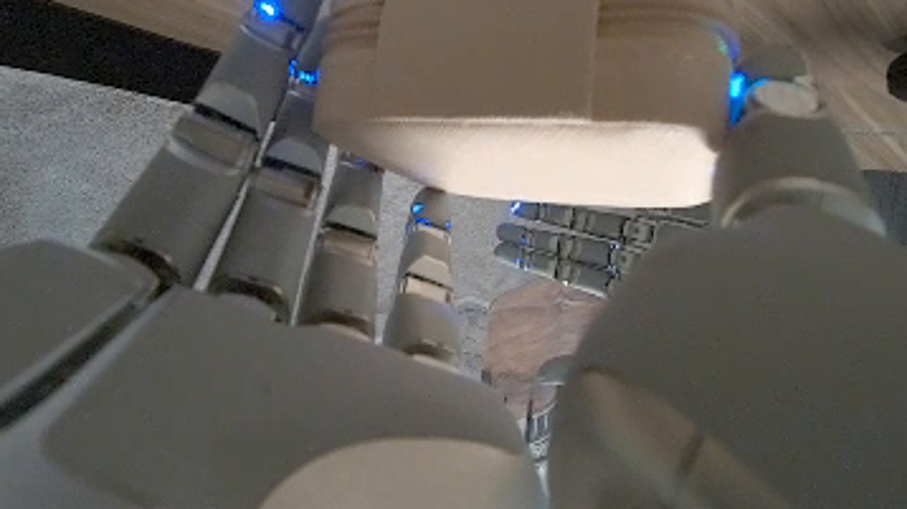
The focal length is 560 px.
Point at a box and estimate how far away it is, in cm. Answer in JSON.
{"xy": [518, 41], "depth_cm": 10.8}
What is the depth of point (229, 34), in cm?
52.8
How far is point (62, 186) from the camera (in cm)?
48.9
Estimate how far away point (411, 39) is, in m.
0.12
